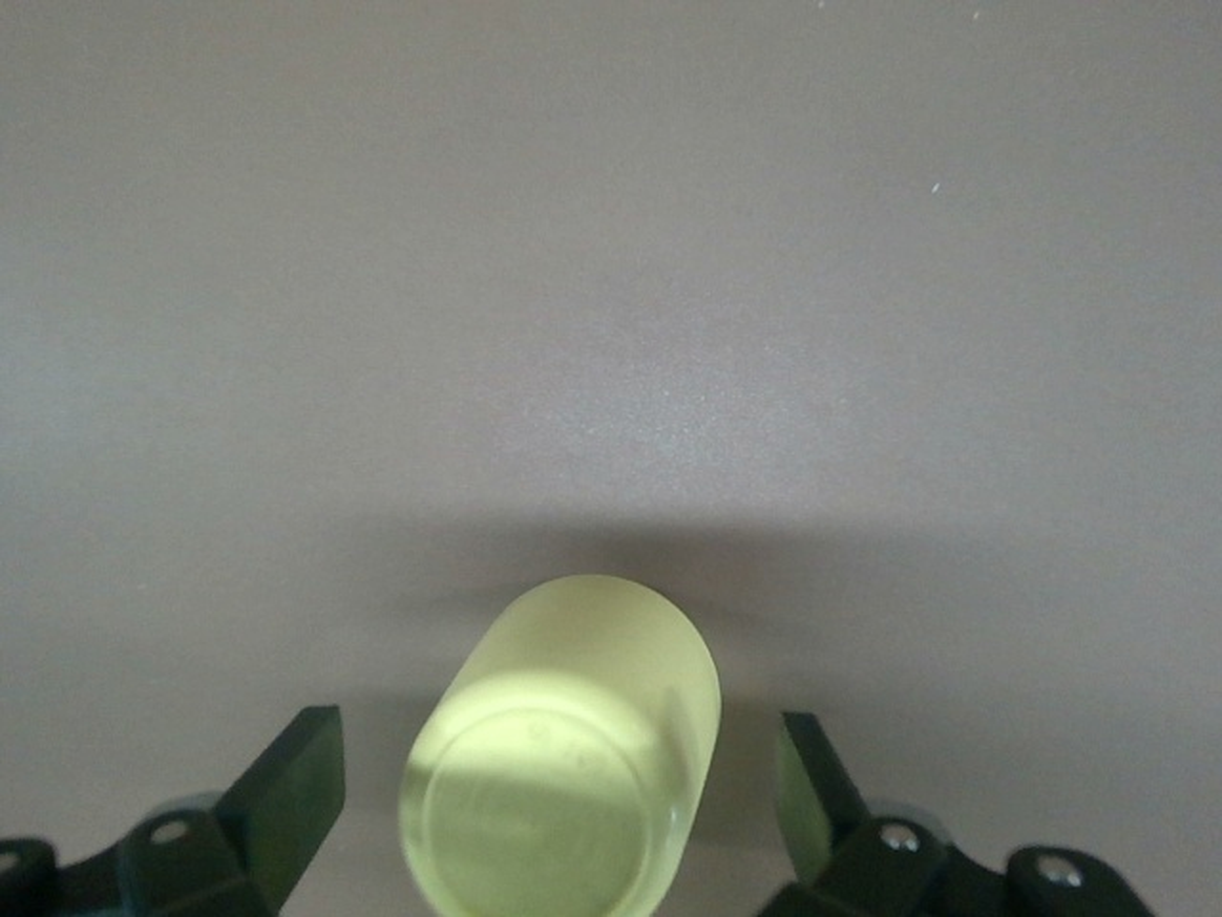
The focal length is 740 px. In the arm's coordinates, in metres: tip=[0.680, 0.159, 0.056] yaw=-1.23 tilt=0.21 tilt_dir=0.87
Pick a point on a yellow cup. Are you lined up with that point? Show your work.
Yellow cup: pixel (564, 755)
Going straight down, the gripper lands at: (567, 730)
Offset right in the picture ≈ 0.004 m
Offset up in the picture ≈ 0.004 m
Picture right, in the arm's axes = (cos(yaw), sin(yaw)) = (cos(-1.23), sin(-1.23)) = (0.334, -0.942)
Picture up, in the arm's axes = (-sin(yaw), cos(yaw)) = (0.942, 0.334)
Move = offset right × picture right + offset up × picture up = 0.004 × (0.334, -0.942) + 0.004 × (0.942, 0.334) = (0.005, -0.002) m
Target = tip + move = (0.680, 0.159) + (0.005, -0.002) = (0.685, 0.157) m
Length of the move = √(0.005² + (-0.002)²) = 0.005 m
Lined up (within 0.02 m)? 0.005 < 0.02, so yes
